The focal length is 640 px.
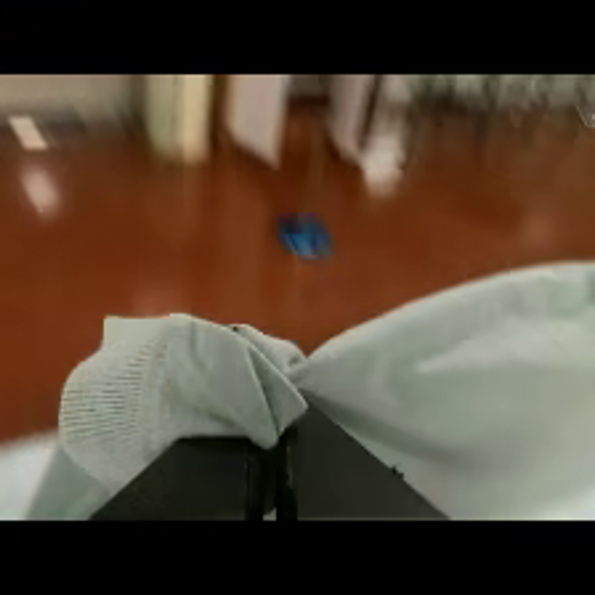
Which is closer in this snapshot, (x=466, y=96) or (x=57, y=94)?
(x=57, y=94)

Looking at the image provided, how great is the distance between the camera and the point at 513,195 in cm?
334.3

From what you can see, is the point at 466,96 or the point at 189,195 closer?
the point at 189,195

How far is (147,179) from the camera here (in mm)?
2822

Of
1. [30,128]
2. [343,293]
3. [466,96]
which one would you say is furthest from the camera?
[466,96]

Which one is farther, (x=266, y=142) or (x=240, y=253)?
(x=266, y=142)

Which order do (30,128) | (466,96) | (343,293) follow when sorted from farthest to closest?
1. (466,96)
2. (30,128)
3. (343,293)

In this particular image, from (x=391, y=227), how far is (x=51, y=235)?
4.759 feet

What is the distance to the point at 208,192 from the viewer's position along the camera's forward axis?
2838 mm

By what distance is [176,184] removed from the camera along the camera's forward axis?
2841mm

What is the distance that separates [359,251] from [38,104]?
1.620 meters

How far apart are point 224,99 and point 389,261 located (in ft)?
3.916

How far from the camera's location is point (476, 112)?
410.9 cm

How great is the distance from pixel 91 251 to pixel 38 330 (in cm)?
46.9

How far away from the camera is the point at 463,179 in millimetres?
3381

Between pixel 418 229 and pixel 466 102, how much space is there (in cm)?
157.7

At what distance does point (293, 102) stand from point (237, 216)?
36.21 inches

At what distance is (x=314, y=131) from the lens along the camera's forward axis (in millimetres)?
3447

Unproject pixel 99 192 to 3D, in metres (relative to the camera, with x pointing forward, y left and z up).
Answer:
(2.669, 0.742, 0.482)

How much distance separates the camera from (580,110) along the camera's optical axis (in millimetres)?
4365

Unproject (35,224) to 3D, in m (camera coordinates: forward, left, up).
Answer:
(2.406, 0.910, 0.315)

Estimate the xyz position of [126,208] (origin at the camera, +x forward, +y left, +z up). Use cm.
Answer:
(261.0, 61.7, 40.6)

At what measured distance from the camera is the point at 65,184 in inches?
104.90
